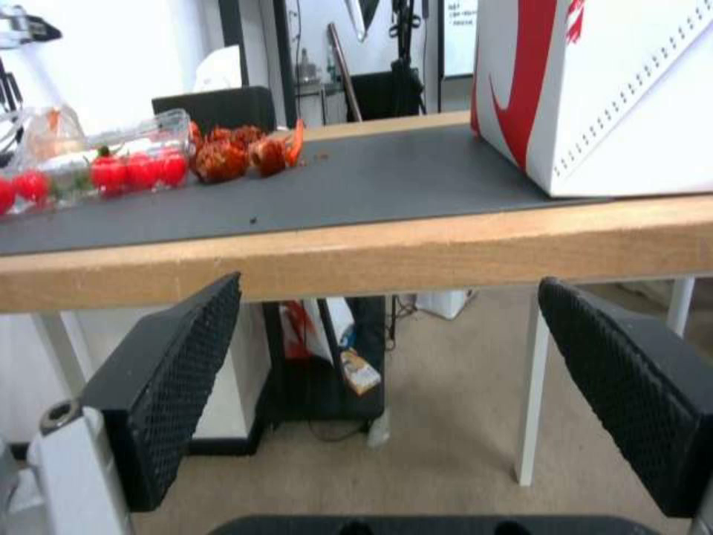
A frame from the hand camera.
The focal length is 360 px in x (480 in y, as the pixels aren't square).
Question: Camera distance of the spot at (x=471, y=269)? Use m.
Answer: 0.193

Question: Locate any takeout bag and estimate the distance from the camera (m).
Answer: (x=632, y=97), 0.187m

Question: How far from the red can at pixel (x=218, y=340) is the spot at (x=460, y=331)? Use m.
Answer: not in this picture

